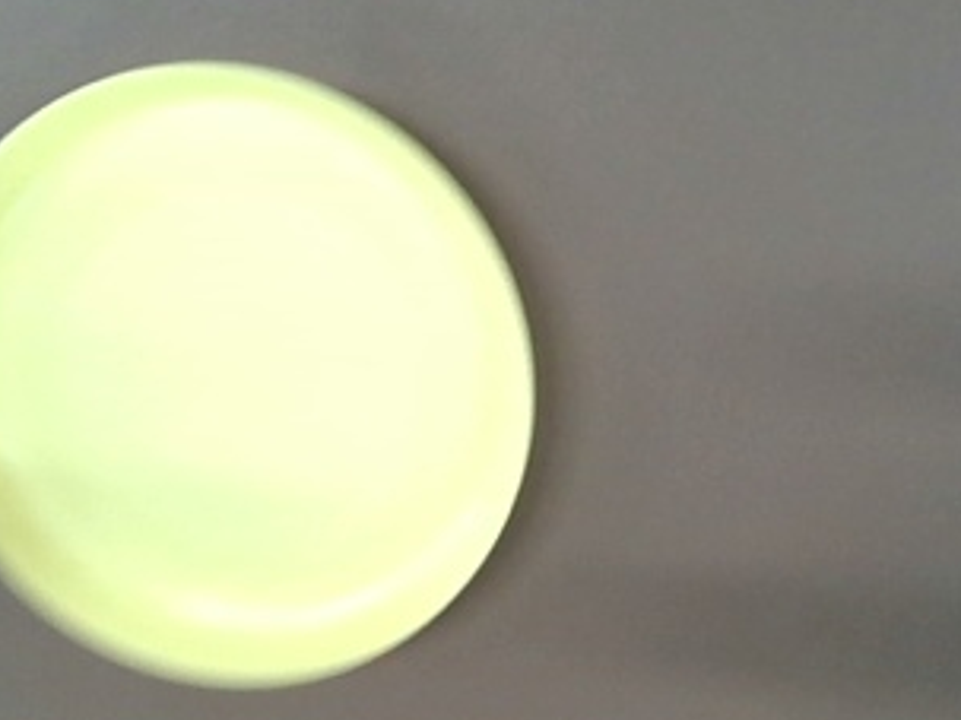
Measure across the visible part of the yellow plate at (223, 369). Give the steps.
Actual span ≈ 18.8 cm
Opposite edges: (222, 65), (222, 683)
Span in the image = 683 - 65 = 618 px
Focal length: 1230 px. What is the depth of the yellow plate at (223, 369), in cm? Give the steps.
Depth = focal length · actual span / span in the image = 1230 · 18.8 / 618 = 37.4 cm
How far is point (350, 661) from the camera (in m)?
0.384
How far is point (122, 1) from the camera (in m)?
0.349
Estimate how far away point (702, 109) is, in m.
0.338
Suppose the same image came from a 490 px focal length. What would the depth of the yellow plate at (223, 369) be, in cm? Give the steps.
Depth = focal length · actual span / span in the image = 490 · 18.8 / 618 = 14.9 cm
